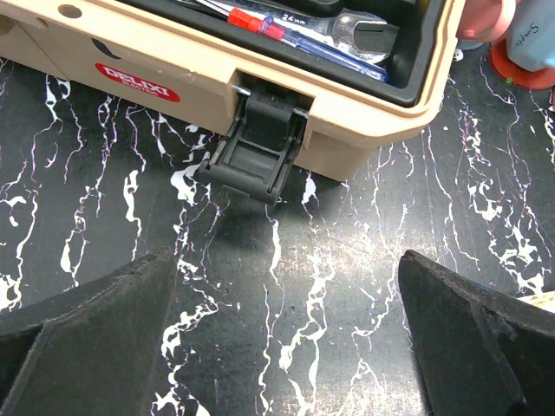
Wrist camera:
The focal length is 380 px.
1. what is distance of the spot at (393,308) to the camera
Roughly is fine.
approx. 0.36 m
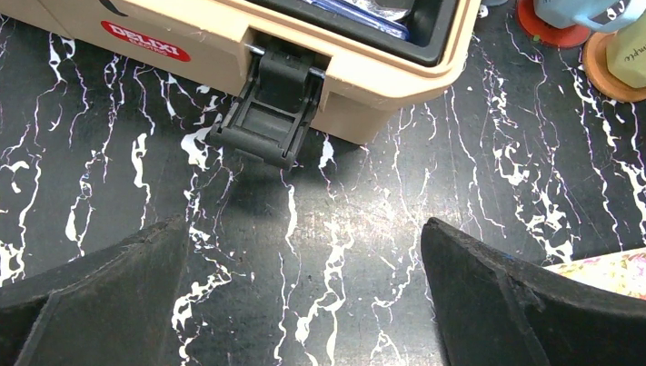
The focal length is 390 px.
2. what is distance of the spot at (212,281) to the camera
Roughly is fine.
approx. 0.35 m
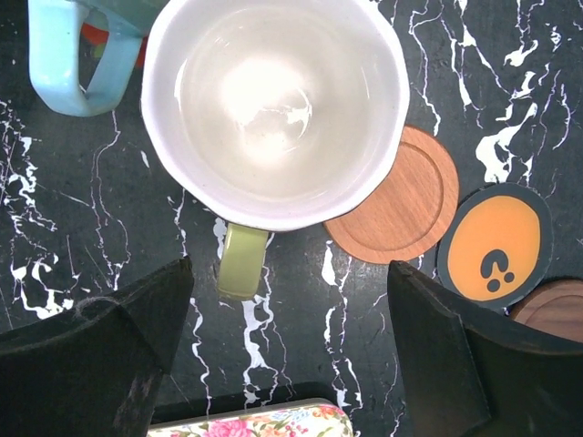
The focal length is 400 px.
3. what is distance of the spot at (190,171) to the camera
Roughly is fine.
approx. 0.12 m
